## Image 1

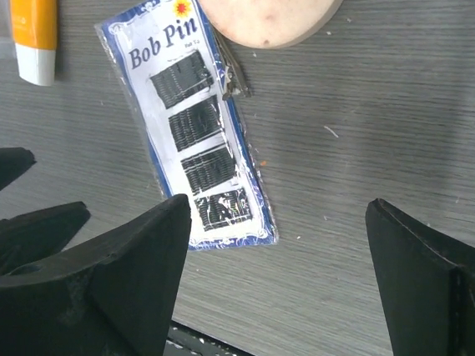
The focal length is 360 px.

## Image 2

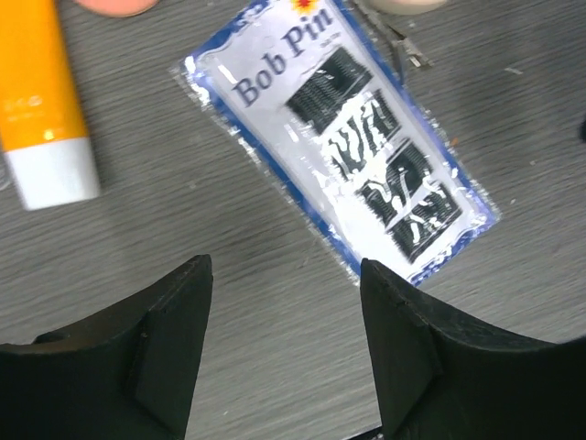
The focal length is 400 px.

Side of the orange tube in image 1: left.
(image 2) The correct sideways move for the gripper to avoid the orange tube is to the right.
